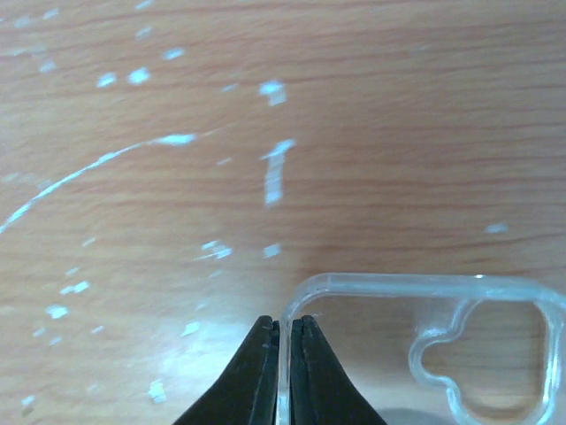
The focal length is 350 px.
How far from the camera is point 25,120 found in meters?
0.12

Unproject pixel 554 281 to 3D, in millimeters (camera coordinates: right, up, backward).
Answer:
(74, -19, -93)

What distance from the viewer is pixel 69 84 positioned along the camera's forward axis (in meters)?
0.12

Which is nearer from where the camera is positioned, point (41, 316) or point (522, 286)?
point (522, 286)

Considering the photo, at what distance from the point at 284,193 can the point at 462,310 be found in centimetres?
6.1

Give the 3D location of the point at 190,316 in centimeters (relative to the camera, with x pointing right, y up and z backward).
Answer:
(-3.1, -3.6, -11.7)

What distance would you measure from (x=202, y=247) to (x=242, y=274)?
0.052 ft

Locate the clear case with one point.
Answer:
(424, 336)

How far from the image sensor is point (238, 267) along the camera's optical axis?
11.2cm

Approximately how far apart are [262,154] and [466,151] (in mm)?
58

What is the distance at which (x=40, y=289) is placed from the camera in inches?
5.11

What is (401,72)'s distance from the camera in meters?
0.10

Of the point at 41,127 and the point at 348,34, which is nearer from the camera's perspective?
the point at 348,34

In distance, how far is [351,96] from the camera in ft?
0.33

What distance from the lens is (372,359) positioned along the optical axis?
0.345ft

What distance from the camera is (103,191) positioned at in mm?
119

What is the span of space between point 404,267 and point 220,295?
0.192 ft

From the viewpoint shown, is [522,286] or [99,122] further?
[99,122]
